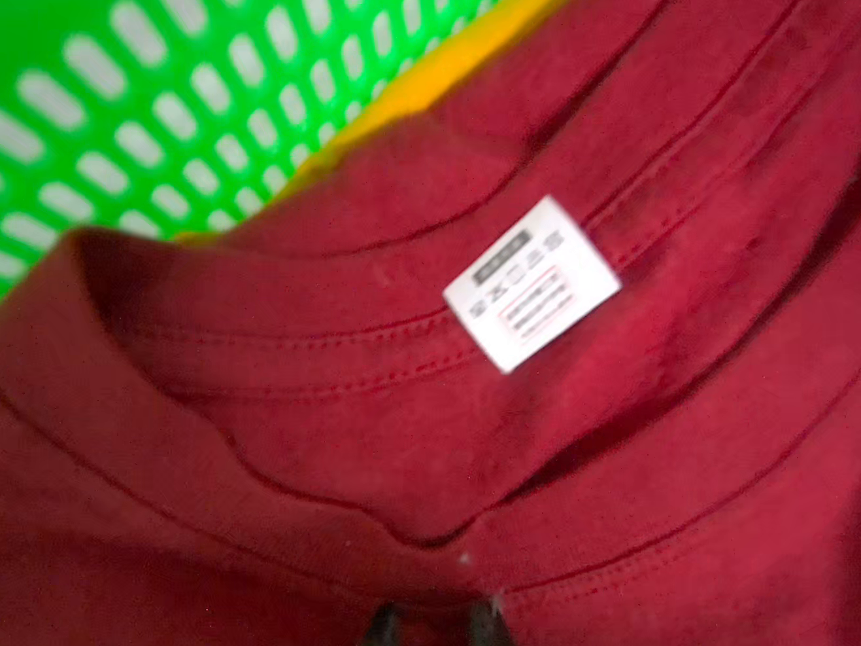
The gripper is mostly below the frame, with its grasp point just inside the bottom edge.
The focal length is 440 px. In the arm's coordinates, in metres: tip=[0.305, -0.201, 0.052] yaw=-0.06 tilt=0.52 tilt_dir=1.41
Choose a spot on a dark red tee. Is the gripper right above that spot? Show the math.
Dark red tee: at (753, 499)
Where the gripper would land: (438, 620)
Offset right in the image ~ 0.068 m
Offset up in the image ~ 0.025 m
Image right, in the arm's axes = (cos(yaw), sin(yaw)) = (cos(-0.06), sin(-0.06)) = (0.998, -0.060)
Image up, in the arm's axes = (-sin(yaw), cos(yaw)) = (0.060, 0.998)
Move = offset right * image right + offset up * image up = 0.068 * (0.998, -0.060) + 0.025 * (0.060, 0.998) = (0.069, 0.021) m
New position = tip + move = (0.305, -0.201) + (0.069, 0.021) = (0.374, -0.180) m
Length of the move = sqrt(0.069**2 + 0.021**2) = 0.072 m
Lined up (within 0.02 m)? 0.072 >= 0.02, so no
